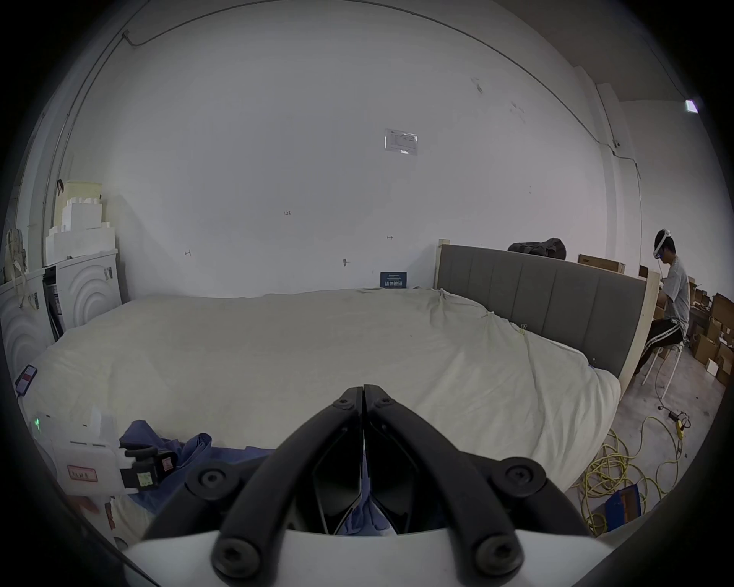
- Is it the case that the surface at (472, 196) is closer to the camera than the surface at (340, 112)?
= no
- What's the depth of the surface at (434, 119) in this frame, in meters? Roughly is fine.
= 1.13
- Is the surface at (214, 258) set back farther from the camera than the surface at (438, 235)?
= no
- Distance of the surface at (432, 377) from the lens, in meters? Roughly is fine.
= 0.48
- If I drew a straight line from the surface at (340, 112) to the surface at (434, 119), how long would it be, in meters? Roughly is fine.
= 0.65
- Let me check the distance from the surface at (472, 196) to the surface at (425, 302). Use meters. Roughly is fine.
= 0.94
